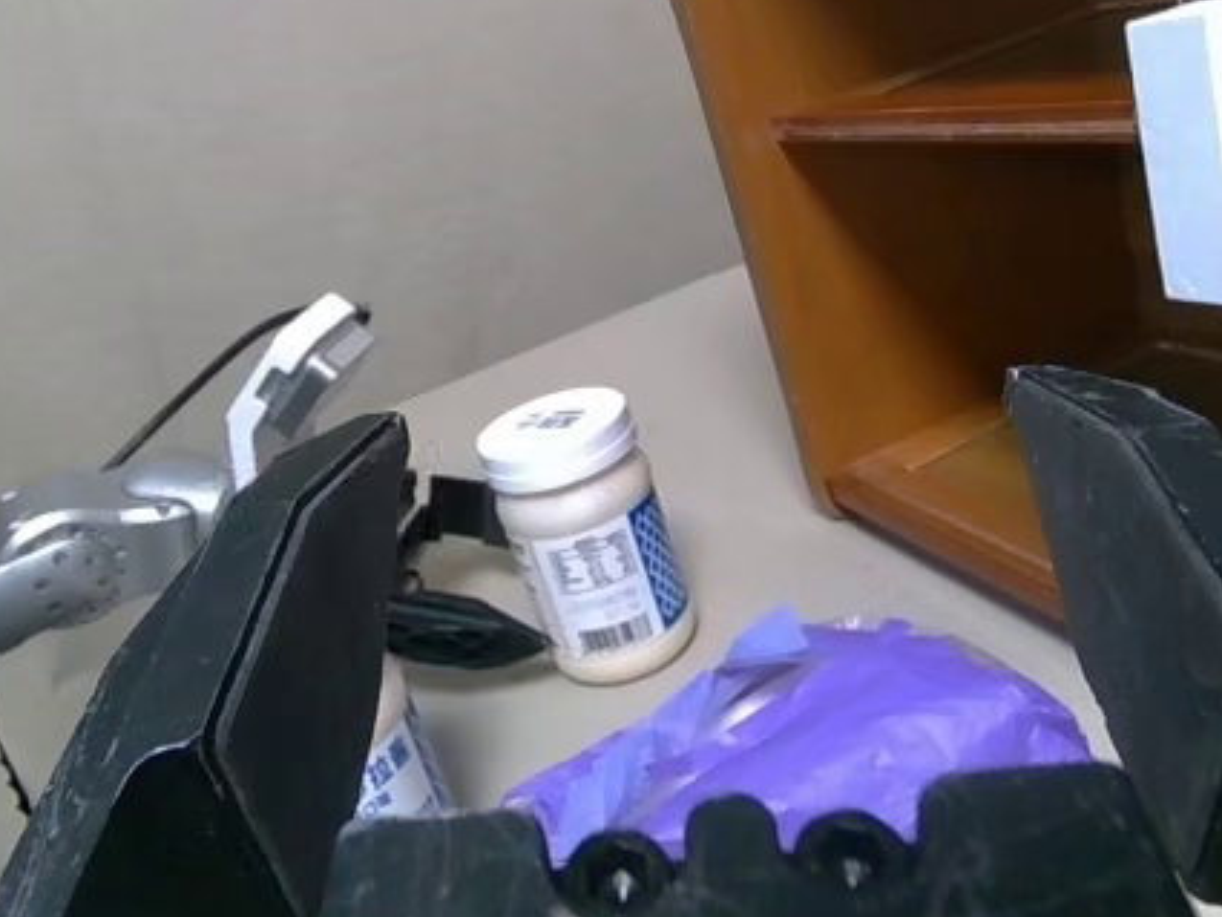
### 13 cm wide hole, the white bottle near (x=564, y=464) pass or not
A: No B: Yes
B

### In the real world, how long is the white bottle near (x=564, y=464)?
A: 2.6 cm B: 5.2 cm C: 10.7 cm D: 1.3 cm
C

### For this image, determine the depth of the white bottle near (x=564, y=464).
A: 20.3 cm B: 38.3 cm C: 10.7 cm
B

